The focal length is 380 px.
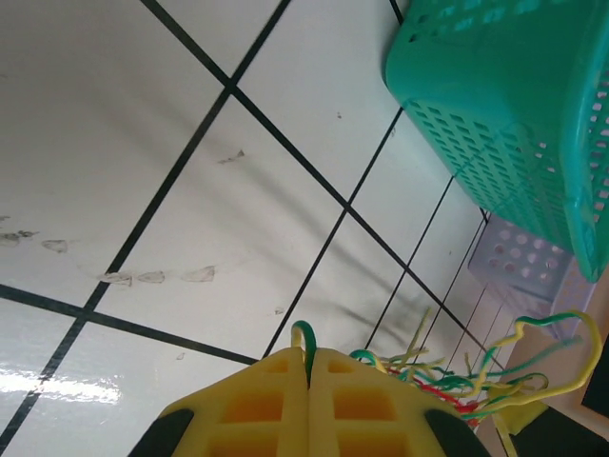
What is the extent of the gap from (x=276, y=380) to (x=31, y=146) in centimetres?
9.8

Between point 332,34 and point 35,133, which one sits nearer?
point 35,133

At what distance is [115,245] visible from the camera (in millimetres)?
133

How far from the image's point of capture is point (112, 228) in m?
0.131

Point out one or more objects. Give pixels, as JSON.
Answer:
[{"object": "green cable", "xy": [306, 333]}]

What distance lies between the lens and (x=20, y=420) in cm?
12.7

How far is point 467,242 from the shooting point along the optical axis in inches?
14.36

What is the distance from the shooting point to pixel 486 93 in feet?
0.502

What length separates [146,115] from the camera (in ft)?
0.420

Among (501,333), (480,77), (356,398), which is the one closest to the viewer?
(356,398)

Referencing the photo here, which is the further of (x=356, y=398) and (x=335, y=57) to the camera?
(x=335, y=57)

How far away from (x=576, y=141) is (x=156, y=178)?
14.4 cm

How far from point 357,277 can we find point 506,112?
5.21 inches

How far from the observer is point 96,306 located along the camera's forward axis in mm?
134

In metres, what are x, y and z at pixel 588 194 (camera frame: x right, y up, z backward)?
(0.120, 0.015, -0.157)

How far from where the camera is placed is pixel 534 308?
369 mm

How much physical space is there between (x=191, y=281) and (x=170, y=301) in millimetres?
12

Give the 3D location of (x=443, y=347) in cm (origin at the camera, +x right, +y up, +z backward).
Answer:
(15.0, -12.4, -39.9)
